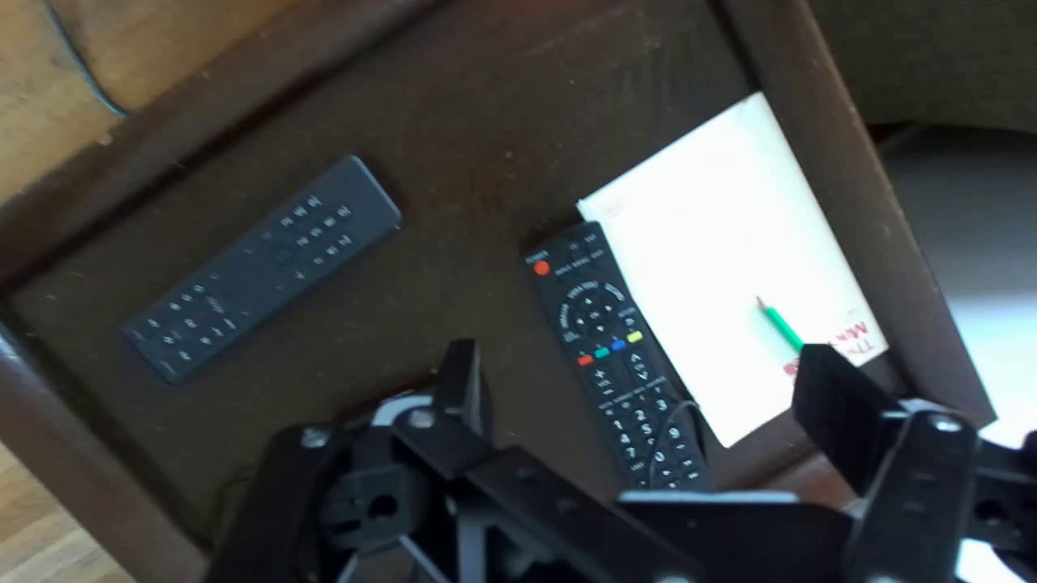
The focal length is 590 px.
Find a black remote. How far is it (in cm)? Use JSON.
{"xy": [340, 213], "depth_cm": 33.2}
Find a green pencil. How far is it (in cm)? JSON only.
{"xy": [768, 310], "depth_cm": 37.3}
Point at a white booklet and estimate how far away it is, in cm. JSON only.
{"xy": [718, 231], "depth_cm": 36.6}
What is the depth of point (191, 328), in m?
0.347
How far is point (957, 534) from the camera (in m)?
0.080
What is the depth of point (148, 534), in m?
0.370
